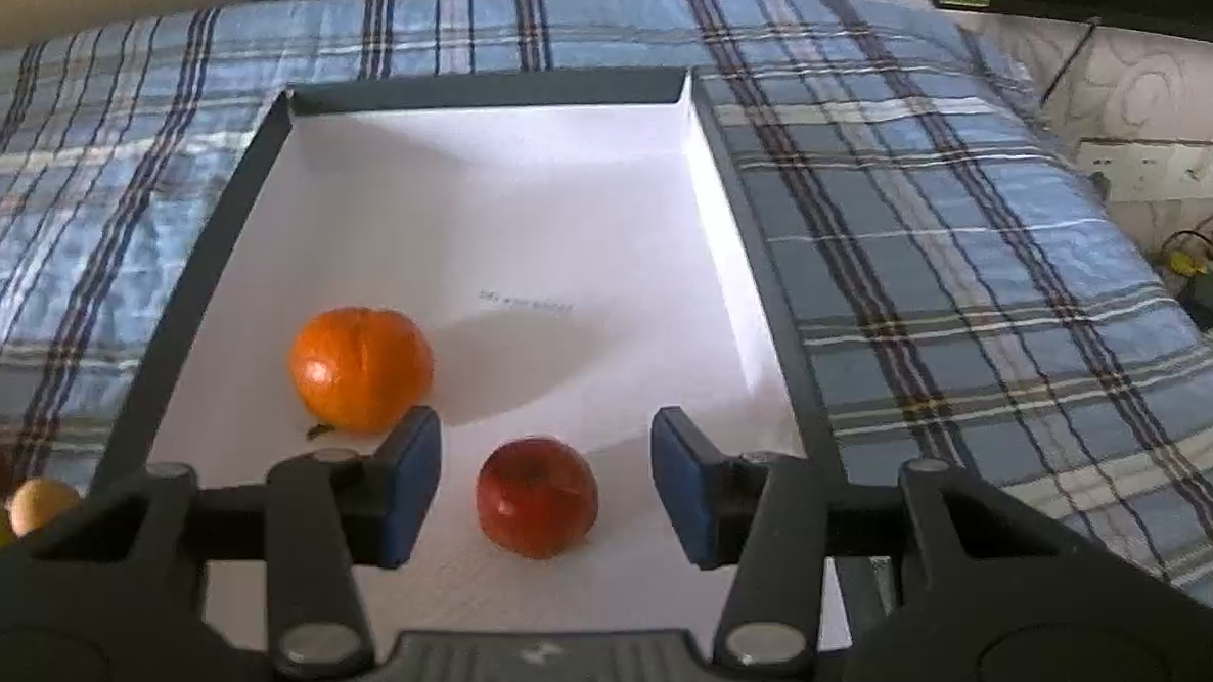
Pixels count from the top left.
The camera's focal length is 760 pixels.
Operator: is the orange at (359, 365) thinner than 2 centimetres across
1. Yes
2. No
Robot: 2
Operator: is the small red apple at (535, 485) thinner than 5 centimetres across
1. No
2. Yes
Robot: 2
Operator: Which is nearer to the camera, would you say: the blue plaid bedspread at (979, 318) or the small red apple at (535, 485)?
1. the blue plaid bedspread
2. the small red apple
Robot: 2
